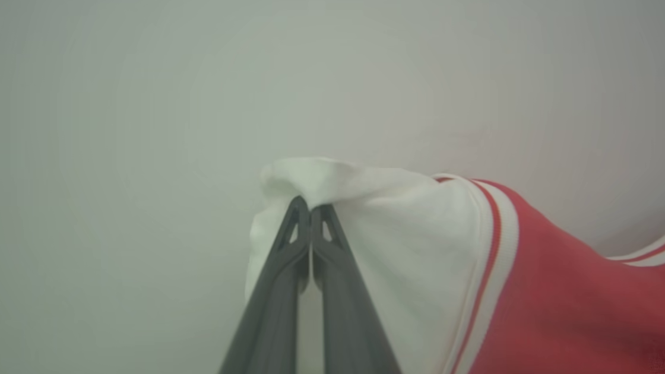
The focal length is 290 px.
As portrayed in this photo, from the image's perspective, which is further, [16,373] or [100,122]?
[16,373]

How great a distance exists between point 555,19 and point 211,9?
23.3 cm

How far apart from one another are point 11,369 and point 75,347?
93mm

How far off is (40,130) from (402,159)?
262mm

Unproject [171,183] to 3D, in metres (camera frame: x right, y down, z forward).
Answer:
(-0.118, -0.003, 0.209)

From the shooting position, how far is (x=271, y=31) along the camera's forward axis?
18.3 cm

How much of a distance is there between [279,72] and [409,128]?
0.10m

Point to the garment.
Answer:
[569, 311]

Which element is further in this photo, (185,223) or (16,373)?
(16,373)

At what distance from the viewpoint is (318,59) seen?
0.618 feet

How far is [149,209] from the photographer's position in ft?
0.70

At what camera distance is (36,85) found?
18.8 centimetres

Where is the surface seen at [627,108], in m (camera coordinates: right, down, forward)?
(0.207, -0.055, 0.199)

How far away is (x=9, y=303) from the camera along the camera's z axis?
0.24m

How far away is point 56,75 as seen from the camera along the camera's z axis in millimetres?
186

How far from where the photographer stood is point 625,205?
0.712ft

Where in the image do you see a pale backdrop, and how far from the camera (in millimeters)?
(123,97), 192 millimeters

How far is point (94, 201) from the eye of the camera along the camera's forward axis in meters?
0.21
